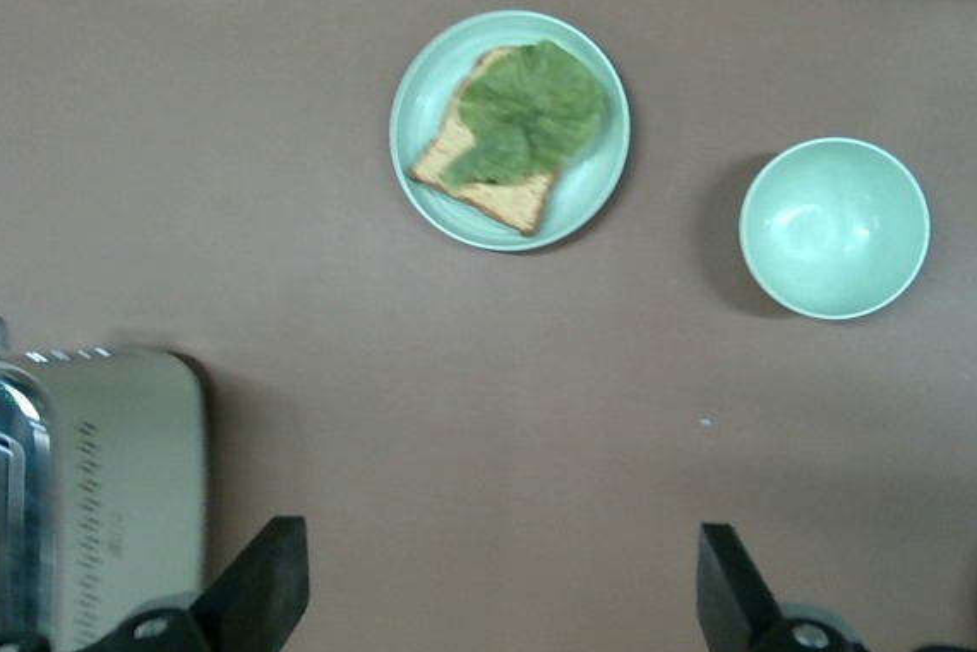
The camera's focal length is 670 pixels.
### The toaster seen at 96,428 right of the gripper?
nope

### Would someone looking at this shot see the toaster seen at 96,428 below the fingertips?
nope

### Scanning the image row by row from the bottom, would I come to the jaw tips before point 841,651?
nope

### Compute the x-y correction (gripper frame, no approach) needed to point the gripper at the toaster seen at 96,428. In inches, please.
12 left, 2 down

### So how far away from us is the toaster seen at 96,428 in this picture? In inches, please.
18

